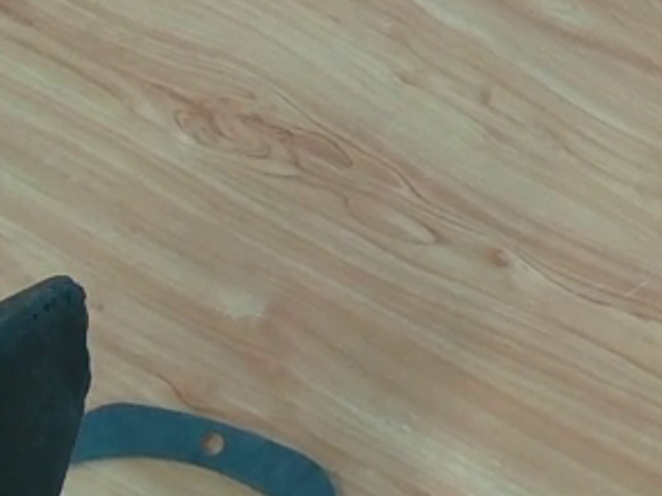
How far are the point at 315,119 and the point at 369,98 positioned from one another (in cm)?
2.9

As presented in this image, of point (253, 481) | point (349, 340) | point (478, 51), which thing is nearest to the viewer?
point (253, 481)

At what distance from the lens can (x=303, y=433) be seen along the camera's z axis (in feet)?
1.34

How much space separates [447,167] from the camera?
455 millimetres

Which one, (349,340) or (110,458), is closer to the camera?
(110,458)

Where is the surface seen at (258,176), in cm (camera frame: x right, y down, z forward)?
(-3.2, -3.3, 44.2)

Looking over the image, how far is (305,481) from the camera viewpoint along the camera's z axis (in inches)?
15.59

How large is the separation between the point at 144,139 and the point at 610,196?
0.22m

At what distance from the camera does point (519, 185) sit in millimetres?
456

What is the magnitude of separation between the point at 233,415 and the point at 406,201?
12.2 centimetres

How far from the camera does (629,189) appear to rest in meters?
0.46

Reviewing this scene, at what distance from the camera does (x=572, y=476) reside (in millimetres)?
413

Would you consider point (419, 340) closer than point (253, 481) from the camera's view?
No

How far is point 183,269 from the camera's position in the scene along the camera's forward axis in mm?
424

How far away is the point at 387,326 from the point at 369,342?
0.42 inches

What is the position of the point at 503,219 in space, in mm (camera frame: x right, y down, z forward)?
(81, -13, 450)

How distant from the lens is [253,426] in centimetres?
40.6

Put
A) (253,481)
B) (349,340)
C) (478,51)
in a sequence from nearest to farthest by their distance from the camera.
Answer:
(253,481)
(349,340)
(478,51)

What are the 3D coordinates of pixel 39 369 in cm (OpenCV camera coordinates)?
(-3.8, 1.6, 13.4)

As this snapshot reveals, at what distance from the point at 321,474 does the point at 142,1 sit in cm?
23.4

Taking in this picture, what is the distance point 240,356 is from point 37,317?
283 millimetres

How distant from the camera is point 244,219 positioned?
1.425 ft
